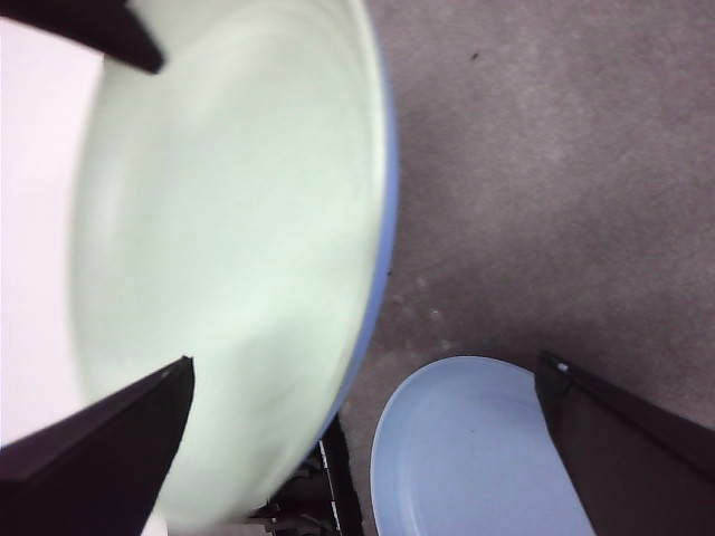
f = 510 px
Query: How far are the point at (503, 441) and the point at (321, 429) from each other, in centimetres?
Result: 21.4
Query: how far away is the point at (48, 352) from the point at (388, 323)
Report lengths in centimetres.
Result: 54.6
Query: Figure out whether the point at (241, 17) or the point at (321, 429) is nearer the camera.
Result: point at (321, 429)
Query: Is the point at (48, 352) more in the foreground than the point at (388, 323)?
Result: no
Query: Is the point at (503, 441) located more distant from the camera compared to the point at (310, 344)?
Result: yes
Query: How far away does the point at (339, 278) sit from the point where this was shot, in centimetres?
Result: 15.2
